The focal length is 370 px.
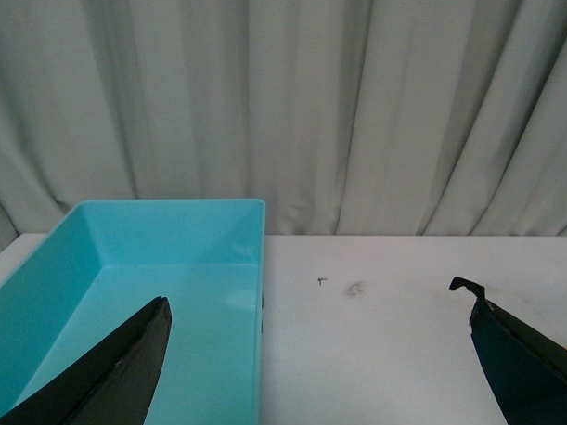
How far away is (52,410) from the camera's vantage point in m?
0.061

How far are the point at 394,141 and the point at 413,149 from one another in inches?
1.17

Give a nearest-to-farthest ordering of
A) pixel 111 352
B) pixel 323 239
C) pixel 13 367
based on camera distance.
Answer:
1. pixel 111 352
2. pixel 13 367
3. pixel 323 239

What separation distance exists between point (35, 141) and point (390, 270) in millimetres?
512

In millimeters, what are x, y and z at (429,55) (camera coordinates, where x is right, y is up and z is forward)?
(166, 179, 425)

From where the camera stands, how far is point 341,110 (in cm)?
47.4

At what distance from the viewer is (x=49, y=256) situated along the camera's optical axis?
402mm

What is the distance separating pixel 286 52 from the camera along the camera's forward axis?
42.4cm

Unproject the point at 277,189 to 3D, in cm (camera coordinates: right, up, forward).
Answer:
(-0.9, 3.2, 53.4)

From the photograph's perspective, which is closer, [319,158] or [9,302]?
[9,302]

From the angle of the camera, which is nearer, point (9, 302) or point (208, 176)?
point (9, 302)

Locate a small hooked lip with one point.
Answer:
(470,285)

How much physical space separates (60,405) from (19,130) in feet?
1.733

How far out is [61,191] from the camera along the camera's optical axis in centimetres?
53.2

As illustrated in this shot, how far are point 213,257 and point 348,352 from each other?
22.1 centimetres

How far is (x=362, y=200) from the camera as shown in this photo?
0.549m

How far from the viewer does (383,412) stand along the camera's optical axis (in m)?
0.341

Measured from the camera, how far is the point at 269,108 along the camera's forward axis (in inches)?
18.09
